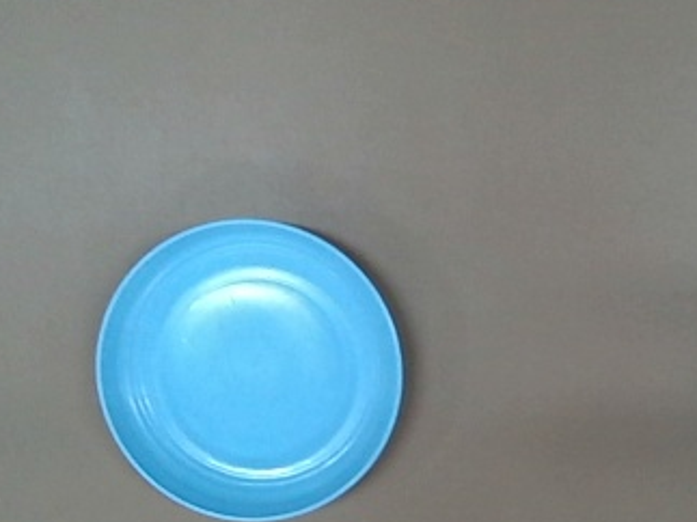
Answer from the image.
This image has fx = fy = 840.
1. Before the grasp: does the blue plate fit within a 5 in grip aperture? (Y/N)
N.
2. what is distance of the blue plate to the camera
22.1 in.
